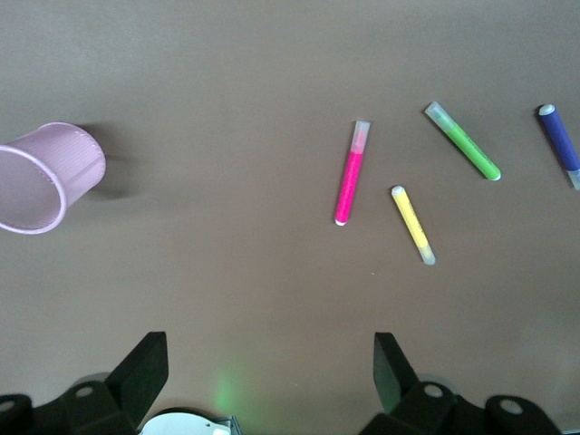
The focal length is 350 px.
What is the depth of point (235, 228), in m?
0.46
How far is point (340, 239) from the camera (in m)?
0.48
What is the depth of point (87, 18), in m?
0.34
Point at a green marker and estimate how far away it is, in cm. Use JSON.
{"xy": [436, 112], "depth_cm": 39.1}
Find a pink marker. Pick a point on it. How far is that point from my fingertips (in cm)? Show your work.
Where the fingertips would meet: pixel (270, 354), depth ≈ 16.4 cm
Pink marker: pixel (363, 126), depth ≈ 39.6 cm
Ahead = object depth − fingertip depth = 39.6 − 16.4 = 23.2 cm
Right of the fingertips ≈ 9.1 cm
Down from the fingertips ≈ -16.9 cm
Straight-line distance = √(ahead² + right² + down²) = √(23.2² + 9.1² + (-16.9)²) = 30.1 cm
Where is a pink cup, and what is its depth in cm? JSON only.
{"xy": [51, 165], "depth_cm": 31.8}
